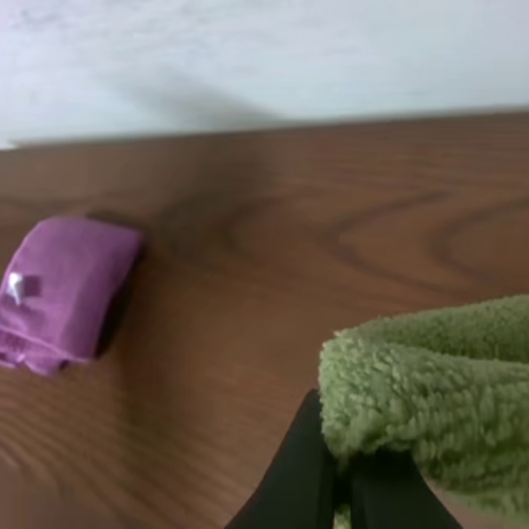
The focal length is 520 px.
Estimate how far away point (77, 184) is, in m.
0.606
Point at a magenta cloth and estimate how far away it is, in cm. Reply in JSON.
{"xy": [73, 258], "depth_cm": 48.7}
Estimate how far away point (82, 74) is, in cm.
54.9
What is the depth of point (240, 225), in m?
0.462
